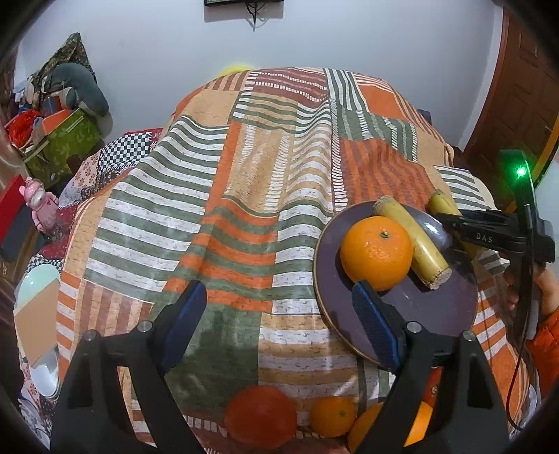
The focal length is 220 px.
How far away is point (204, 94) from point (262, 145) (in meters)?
0.199

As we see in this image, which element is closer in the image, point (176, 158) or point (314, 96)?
point (176, 158)

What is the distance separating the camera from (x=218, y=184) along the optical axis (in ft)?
0.895

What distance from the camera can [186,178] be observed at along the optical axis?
0.854 ft

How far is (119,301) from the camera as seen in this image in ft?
0.532

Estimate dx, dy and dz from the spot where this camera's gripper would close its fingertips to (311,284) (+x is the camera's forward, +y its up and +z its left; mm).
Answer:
(48, -16, -27)

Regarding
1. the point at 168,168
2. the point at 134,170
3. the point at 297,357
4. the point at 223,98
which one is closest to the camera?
the point at 297,357

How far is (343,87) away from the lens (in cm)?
46.1

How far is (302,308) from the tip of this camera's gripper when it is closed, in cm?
5.6

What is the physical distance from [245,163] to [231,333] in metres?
0.209

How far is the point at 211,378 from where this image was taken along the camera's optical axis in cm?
12.7

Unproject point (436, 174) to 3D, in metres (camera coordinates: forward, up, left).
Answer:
(0.303, 0.090, -0.279)

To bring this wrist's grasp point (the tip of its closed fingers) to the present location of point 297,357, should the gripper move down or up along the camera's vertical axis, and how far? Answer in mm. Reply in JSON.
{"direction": "down", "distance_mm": 70}

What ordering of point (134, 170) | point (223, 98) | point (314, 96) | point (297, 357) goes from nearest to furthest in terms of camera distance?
point (297, 357) → point (134, 170) → point (223, 98) → point (314, 96)

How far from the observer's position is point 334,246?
0.203 m

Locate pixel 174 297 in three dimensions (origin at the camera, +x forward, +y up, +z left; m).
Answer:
(0.151, -0.058, 0.085)

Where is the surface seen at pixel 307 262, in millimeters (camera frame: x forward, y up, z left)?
(190, -33, -25)

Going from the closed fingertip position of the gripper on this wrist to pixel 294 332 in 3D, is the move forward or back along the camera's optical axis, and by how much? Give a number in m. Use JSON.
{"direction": "forward", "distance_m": 0.031}

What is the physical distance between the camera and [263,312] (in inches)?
6.91

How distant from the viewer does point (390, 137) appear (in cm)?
34.7

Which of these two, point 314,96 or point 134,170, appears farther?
point 314,96

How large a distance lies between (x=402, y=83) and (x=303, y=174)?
1495mm

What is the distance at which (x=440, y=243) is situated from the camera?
0.672ft

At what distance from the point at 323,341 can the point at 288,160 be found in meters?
0.249

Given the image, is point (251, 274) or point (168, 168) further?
point (168, 168)

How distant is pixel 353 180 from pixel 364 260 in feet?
0.476

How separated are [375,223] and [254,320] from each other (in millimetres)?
131
